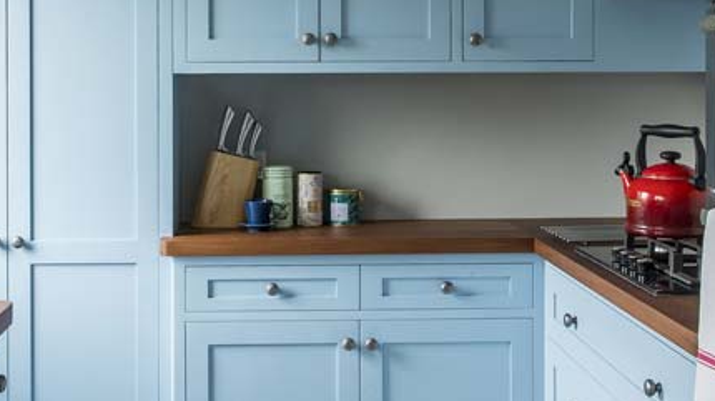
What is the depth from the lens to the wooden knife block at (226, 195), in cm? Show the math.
Edges: (234, 153), (214, 230)
Real span across the view ~ 24.3 cm
Span in pixels = sqrt((234 - 214)**2 + (230 - 153)**2) = 80 px
Focal length ~ 970 px
Distance from the camera = focal length * real span / span in pixels = 970 * 24.3 / 80 = 294.6 cm
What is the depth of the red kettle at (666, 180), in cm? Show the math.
Edges: (660, 123), (660, 239)
Real span across the view ~ 27.3 cm
Span in pixels = 239 - 123 = 116 px
Distance from the camera = focal length * real span / span in pixels = 970 * 27.3 / 116 = 228.3 cm
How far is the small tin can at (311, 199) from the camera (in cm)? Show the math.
Edges: (310, 171), (310, 227)
Real span across the view ~ 17.5 cm
Span in pixels = 227 - 171 = 56 px
Distance from the camera = focal length * real span / span in pixels = 970 * 17.5 / 56 = 303.1 cm
